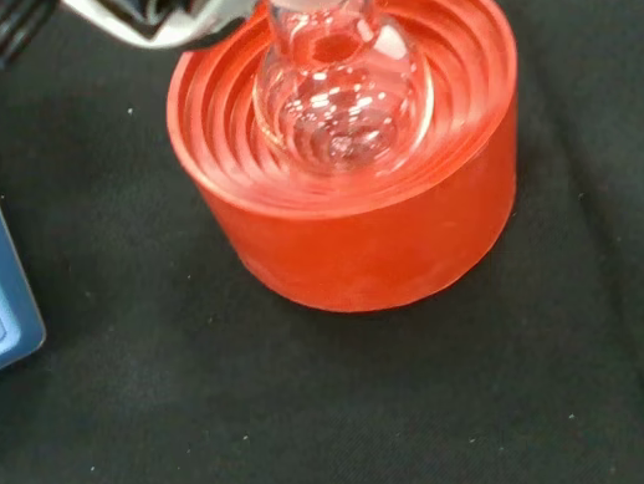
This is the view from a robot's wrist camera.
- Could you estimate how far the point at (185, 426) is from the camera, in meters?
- roughly 0.213 meters
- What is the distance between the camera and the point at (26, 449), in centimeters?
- roughly 21.8 centimeters
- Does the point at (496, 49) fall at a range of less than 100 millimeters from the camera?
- no
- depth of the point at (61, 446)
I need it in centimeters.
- roughly 21.7 centimeters
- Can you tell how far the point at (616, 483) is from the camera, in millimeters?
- roughly 186 millimeters
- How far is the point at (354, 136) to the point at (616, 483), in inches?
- roughly 4.2 inches
